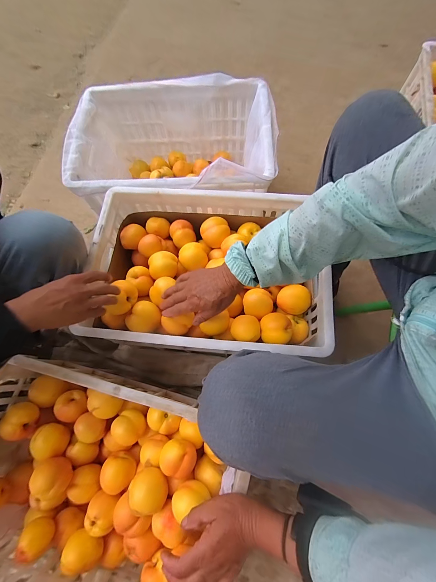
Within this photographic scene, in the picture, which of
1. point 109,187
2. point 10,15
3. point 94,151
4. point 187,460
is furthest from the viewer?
point 10,15

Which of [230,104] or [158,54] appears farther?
[158,54]

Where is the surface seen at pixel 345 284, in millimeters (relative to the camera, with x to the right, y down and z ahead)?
(407, -18, 787)

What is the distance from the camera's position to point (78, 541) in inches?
17.46

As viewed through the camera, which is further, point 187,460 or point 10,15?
point 10,15

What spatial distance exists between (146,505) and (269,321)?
14.82 inches

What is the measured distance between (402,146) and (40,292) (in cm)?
49.2

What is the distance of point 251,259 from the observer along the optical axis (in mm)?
385

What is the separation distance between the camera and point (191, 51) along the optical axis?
1.176m

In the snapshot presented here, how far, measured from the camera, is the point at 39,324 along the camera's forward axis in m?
0.357

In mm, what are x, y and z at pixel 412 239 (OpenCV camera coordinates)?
(243, -63, 308)

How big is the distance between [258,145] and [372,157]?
32.0cm

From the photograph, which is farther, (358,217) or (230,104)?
(230,104)

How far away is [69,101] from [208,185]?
1.103 meters

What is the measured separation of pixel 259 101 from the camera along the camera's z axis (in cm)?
67.2

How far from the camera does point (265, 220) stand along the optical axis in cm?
62.0

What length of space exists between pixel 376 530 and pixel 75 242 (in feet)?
1.987

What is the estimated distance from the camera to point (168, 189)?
57.5cm

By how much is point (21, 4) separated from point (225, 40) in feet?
3.706

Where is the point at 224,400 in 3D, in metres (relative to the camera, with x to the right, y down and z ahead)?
(0.006, 0.114, 0.254)

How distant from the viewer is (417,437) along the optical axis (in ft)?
0.942

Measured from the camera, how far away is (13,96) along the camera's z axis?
118.5 centimetres

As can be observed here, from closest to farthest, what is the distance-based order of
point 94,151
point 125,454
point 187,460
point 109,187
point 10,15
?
point 187,460
point 125,454
point 109,187
point 94,151
point 10,15
